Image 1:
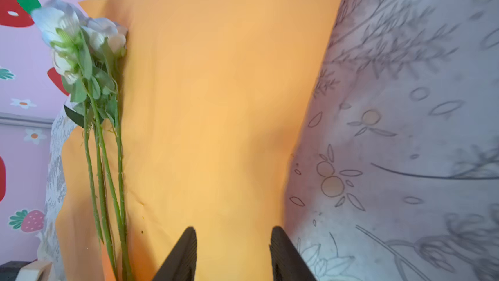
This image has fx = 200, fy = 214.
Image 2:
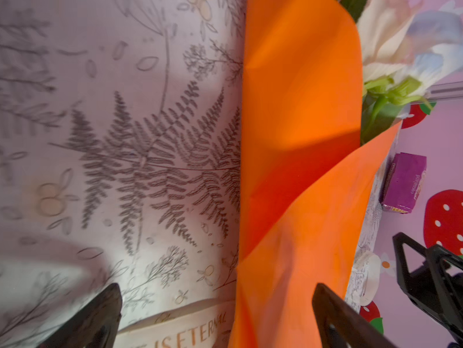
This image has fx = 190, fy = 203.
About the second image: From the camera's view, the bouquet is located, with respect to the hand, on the right.
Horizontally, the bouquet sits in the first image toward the left.
